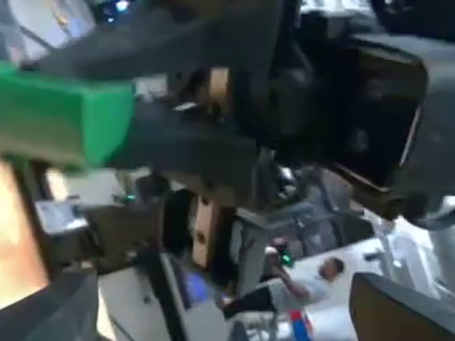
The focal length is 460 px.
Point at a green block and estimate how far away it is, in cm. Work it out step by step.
Pixel: (51, 120)
Opposite edges: (27, 157), (39, 74)
Span in the image = √((39 − 27)² + (157 − 74)²) = 84 px
Real span ≈ 1.9 cm
Distance from the camera = focal length × real span / span in the image = 460 × 1.9 / 84 = 10.4 cm
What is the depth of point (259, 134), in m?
0.18
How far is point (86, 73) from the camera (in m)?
0.13
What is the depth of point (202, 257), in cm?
21.4
